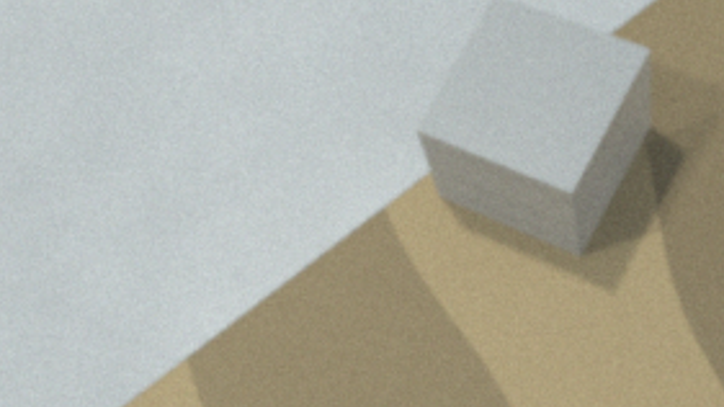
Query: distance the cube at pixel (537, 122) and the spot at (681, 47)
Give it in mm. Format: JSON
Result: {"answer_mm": 57}
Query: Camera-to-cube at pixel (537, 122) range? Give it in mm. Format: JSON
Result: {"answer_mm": 297}
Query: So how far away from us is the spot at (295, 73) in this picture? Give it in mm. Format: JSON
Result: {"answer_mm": 353}
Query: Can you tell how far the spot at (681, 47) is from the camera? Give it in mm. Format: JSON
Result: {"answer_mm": 337}
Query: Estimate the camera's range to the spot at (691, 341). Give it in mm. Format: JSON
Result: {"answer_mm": 309}
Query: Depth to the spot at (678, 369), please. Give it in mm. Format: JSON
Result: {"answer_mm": 307}
